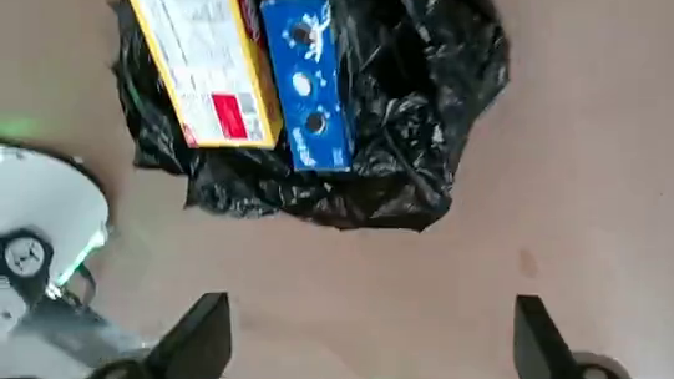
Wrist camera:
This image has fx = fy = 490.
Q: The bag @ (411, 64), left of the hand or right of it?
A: My answer: right.
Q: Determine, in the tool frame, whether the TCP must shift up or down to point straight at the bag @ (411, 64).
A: It's up.
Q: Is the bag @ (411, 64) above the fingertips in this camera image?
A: Yes.
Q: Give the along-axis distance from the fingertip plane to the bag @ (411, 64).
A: Something like 210 millimeters.
